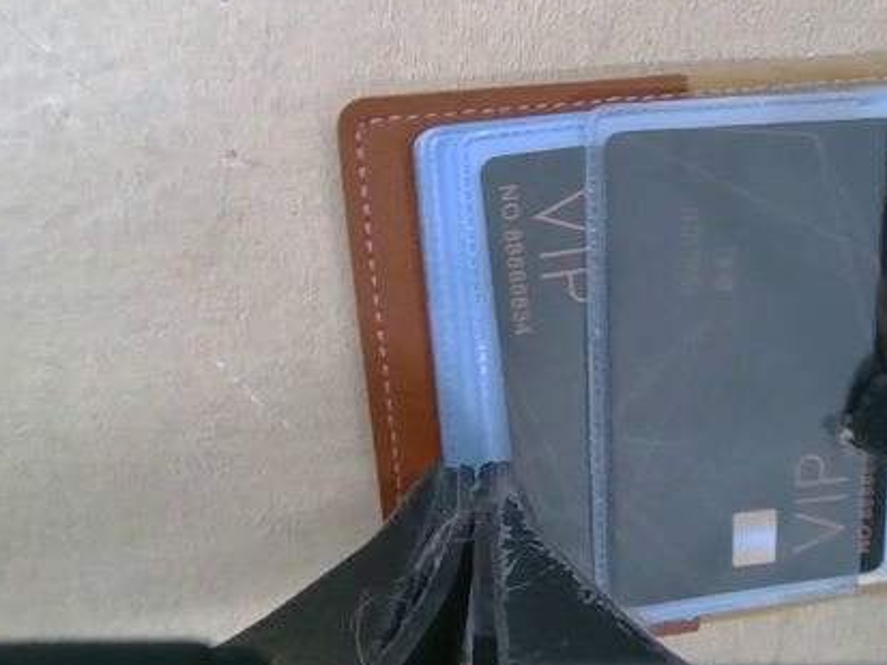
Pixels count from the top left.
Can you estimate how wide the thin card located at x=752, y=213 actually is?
0.051 m
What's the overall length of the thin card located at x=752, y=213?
0.089 m
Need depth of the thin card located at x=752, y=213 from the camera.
0.163 m
